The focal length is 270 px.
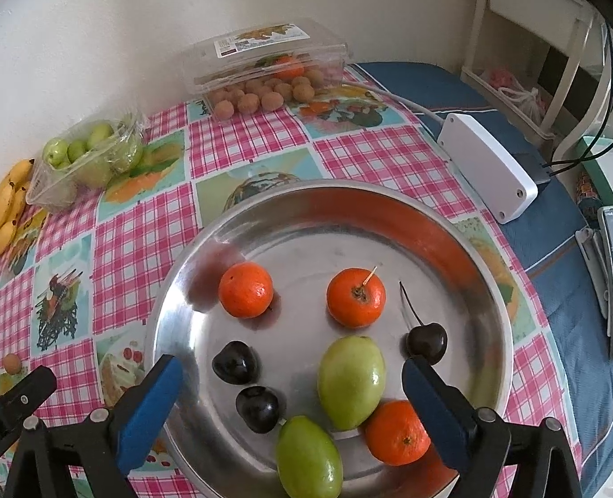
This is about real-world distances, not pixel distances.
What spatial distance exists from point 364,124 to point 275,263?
18.7cm

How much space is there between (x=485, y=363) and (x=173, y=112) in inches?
18.11

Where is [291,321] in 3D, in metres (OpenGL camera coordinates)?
(-0.010, -0.049, -0.181)

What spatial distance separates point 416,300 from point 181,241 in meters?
0.194

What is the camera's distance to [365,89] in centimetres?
31.4

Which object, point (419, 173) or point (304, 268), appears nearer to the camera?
point (304, 268)

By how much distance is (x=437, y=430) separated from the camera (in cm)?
6.8

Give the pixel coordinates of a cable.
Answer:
(488,167)

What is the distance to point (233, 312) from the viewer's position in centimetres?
16.4

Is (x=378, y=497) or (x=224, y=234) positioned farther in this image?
(x=224, y=234)

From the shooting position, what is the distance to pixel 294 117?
0.289 meters

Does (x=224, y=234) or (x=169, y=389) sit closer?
(x=169, y=389)

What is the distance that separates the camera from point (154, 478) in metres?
0.122

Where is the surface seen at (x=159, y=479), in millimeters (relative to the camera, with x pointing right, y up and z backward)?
(-105, -163, -122)

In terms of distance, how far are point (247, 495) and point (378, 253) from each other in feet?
0.613

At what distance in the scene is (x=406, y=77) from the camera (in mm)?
352

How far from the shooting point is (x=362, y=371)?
12.9 centimetres

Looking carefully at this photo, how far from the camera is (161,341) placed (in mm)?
149

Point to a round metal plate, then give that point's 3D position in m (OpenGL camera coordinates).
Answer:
(447, 271), at (0.102, -0.014, -0.177)
